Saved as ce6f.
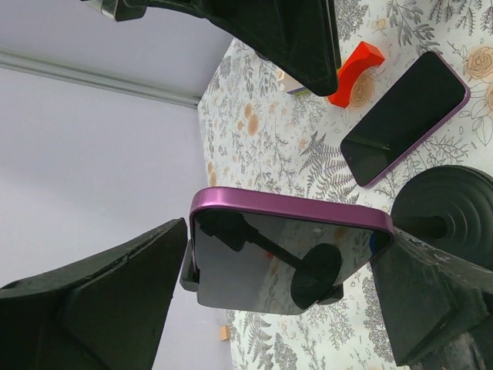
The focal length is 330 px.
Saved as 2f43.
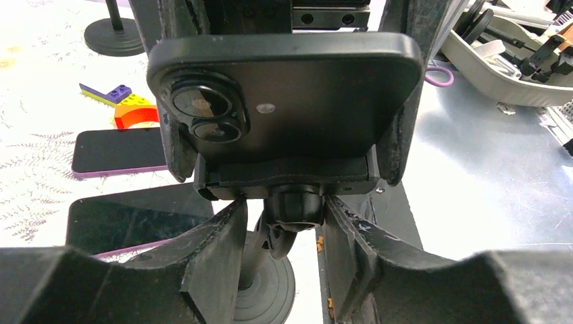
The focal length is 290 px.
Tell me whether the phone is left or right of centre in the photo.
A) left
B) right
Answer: A)
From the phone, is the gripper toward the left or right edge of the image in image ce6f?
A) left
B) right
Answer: A)
